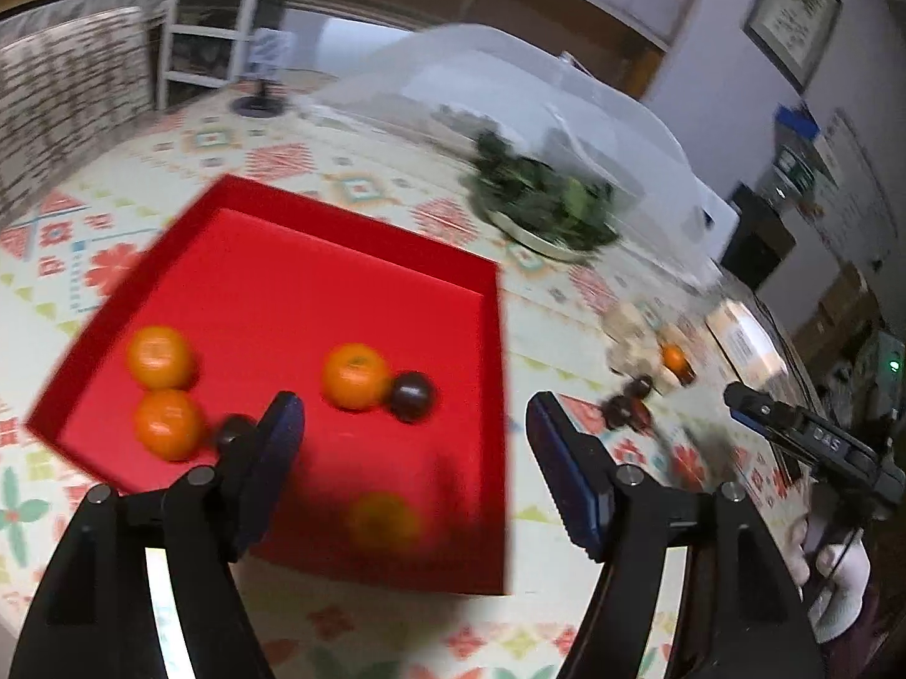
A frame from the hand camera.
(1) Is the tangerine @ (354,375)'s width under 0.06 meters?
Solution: yes
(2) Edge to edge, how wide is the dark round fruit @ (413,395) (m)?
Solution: 0.025 meters
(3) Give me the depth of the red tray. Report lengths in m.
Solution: 0.254 meters
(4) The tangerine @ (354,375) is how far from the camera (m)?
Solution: 0.192 meters
